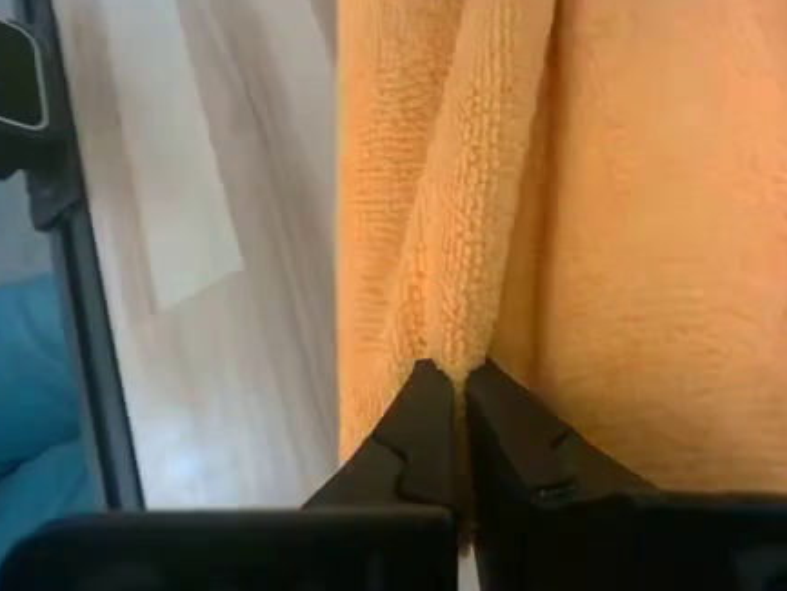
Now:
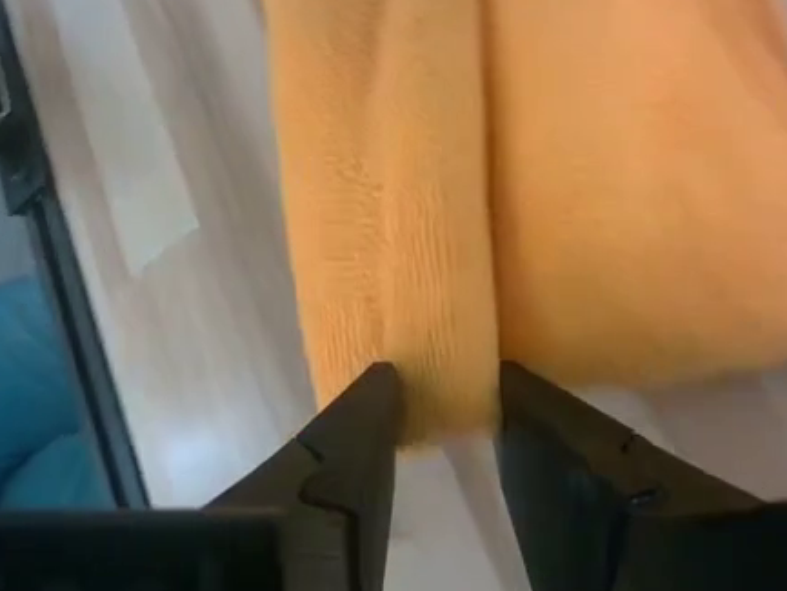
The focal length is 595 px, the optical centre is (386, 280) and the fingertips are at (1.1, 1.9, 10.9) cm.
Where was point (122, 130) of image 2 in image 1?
[168, 154]
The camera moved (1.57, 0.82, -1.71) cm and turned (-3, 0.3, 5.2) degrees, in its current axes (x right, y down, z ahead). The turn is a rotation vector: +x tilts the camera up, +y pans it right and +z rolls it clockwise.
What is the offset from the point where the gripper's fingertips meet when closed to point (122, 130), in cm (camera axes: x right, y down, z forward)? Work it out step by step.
Same point in image 1: (168, 154)
Lens distortion: small
Corrected for the turn = (168, 154) rotated by (3, -0.3, -5.2) degrees = (150, 142)
Shift in x = 150 - 122 = 28 px
Pixels from centre = 150 - 386 = -236 px
Depth = (focal length × move right - pixels from centre × move ahead) / shift = (595 × 1.57 - (-236) × (-1.71)) / 28 = (934.15 - 403.56) / 28 = 530.59 / 28 = 18.9 cm
Right of the camera = (x - centre x) × depth / focal length = (122 - 386) × 18.9 / 595 = -8.4 cm
Down from the camera = (y - centre y) × depth / focal length = (130 - 280) × 18.9 / 595 = -4.8 cm
Offset = (right, down, depth) - fingertips = (-8.4, -4.8, 18.9) - (1.1, 1.9, 10.9) = (-9.5, -6.7, 8.0) cm
If I closed now, would that point be between the fingertips? no
